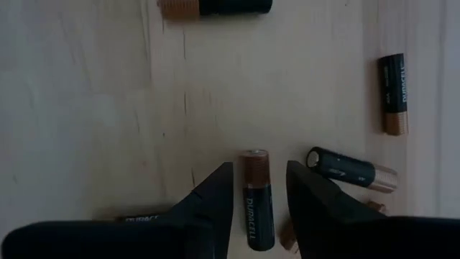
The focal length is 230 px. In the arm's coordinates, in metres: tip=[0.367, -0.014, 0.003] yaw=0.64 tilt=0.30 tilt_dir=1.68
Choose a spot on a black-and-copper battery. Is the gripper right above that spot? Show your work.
Black-and-copper battery: pixel (256, 208)
Spot straight below the gripper: (254, 170)
Gap right in the picture ≈ 0.002 m
Gap up in the picture ≈ -0.018 m
Picture right, in the arm's axes = (cos(yaw), sin(yaw)) = (cos(0.64), sin(0.64)) = (0.802, 0.597)
Picture up, in the arm's axes = (-sin(yaw), cos(yaw)) = (-0.597, 0.802)
Move = gap right × picture right + gap up × picture up = 0.002 × (0.802, 0.597) + (-0.018) × (-0.597, 0.802) = (0.012, -0.013) m
New position = tip + move = (0.367, -0.014) + (0.012, -0.013) = (0.379, -0.027) m
Distance to move = √(0.012² + (-0.013)²) = 0.018 m
Lined up (within 0.02 m)? 0.018 < 0.02, so yes
